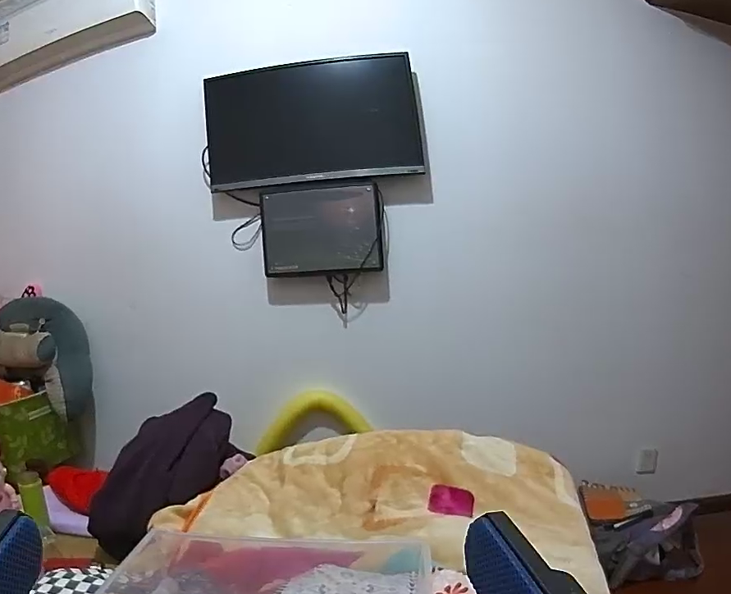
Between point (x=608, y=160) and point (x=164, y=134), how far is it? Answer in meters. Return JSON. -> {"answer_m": 1.62}
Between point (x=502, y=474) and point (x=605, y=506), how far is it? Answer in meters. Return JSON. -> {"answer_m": 0.80}
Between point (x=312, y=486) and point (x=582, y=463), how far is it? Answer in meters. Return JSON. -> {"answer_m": 1.23}
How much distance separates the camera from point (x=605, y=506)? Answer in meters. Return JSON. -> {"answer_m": 1.41}
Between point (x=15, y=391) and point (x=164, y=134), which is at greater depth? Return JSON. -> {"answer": "point (x=164, y=134)"}
